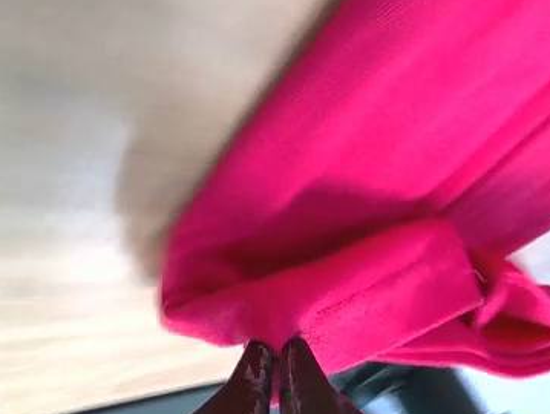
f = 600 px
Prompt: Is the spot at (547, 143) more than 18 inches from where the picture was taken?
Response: No

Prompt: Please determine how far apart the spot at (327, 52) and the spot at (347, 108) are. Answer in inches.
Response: Approximately 0.7 inches

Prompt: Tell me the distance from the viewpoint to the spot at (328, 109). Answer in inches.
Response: Approximately 5.3 inches

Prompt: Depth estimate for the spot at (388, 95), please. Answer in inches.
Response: Approximately 5.5 inches

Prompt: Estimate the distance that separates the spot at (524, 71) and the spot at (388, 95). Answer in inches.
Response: Approximately 1.7 inches

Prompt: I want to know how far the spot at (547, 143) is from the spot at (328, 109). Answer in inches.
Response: Approximately 4.2 inches

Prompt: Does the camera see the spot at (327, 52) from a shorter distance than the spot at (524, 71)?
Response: Yes

